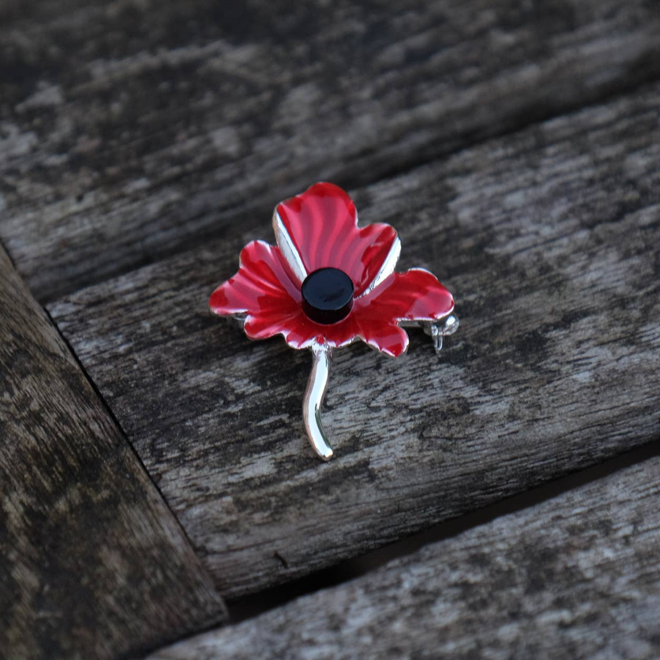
The distance of the black flower center @ column 327, row 295 from the red petal @ column 335, row 234 is about 1.2 cm.
The straight-line distance between the jewelry piece @ column 331, row 289 and the silver stem @ column 316, row 401 is 1.6 cm.
The Euclidean distance from the spot at pixel column 462, row 464 to the spot at pixel column 475, row 238 measures 3.8 cm.
Seen from the camera, the silver stem @ column 316, row 401 lies at a depth of 15.3 cm.
The distance from the camera to the red petal @ column 335, row 234 comes out to 16.4 cm.
The camera sees the jewelry piece @ column 331, row 289 at a depth of 15.7 cm.
Along the camera's viewing axis, the black flower center @ column 327, row 295 is 15.6 cm out.
In this image, the depth of the spot at pixel column 462, row 464 is roughly 15.3 cm.
